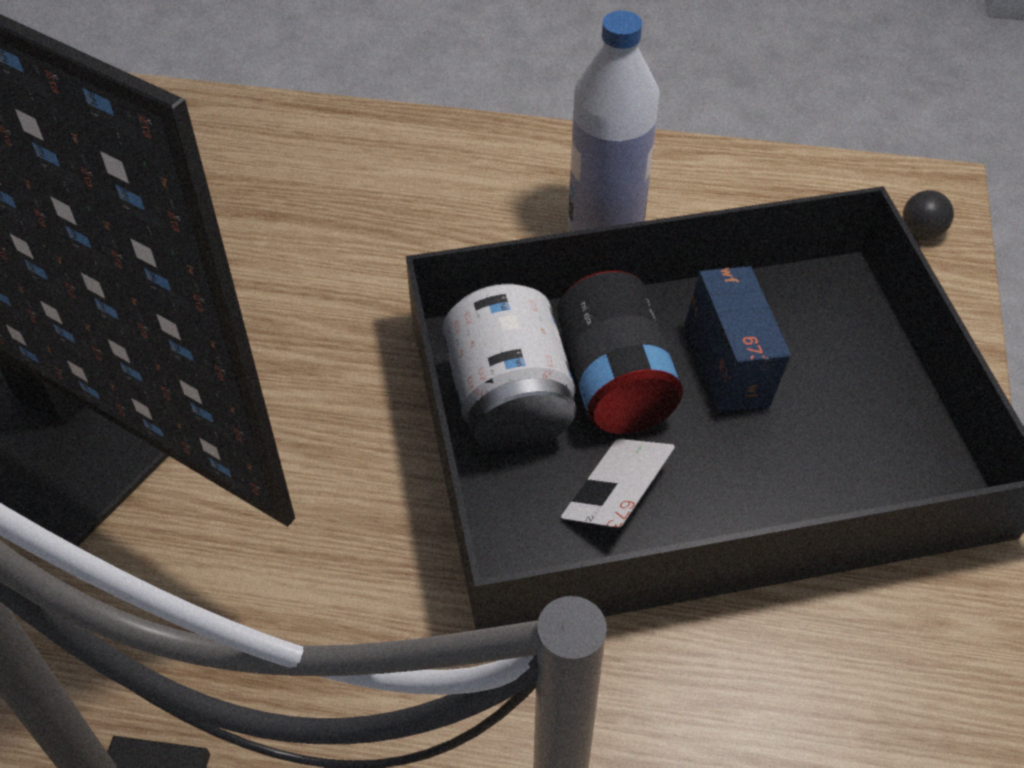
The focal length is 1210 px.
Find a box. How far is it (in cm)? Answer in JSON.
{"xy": [736, 339], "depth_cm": 90.9}
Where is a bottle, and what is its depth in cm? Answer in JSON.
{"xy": [613, 130], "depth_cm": 95.2}
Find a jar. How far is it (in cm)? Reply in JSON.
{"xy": [509, 368], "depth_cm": 86.5}
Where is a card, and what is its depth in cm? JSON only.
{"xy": [618, 482], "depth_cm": 88.8}
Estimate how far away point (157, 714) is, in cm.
79.7
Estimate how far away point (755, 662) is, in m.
0.819
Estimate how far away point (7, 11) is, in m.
2.480
